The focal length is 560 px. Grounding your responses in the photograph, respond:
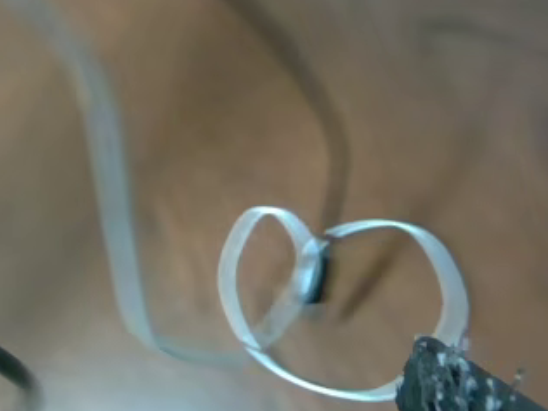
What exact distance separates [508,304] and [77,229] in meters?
0.307

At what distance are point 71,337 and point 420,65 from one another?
0.318m

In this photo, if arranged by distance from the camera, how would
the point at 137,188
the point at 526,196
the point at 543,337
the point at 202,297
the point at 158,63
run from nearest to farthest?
the point at 543,337
the point at 526,196
the point at 202,297
the point at 137,188
the point at 158,63

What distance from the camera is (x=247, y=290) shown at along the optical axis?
0.377 metres

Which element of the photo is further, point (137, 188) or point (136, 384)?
point (137, 188)

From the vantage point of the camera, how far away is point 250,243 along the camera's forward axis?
1.284 ft

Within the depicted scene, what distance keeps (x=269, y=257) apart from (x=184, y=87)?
0.177m

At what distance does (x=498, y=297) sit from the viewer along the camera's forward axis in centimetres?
33.6

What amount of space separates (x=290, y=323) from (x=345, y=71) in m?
0.192

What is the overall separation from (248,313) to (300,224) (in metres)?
0.069

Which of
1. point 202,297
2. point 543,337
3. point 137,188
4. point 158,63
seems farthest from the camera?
point 158,63

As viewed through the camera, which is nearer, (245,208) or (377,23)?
(245,208)

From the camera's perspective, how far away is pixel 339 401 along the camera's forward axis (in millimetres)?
333

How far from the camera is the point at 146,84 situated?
0.486 metres

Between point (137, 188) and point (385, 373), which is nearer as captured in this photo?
point (385, 373)

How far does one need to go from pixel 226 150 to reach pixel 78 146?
0.143 meters

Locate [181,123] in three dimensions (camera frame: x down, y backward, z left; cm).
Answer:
(-6.7, -45.4, 7.7)

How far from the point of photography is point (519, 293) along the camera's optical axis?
1.097ft

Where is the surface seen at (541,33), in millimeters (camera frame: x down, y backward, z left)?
(-113, -400, -173)

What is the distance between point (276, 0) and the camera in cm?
48.3

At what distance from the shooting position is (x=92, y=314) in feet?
1.315

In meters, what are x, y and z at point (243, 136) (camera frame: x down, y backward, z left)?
(-0.053, -0.432, 0.025)

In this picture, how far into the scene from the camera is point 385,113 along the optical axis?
1.334ft
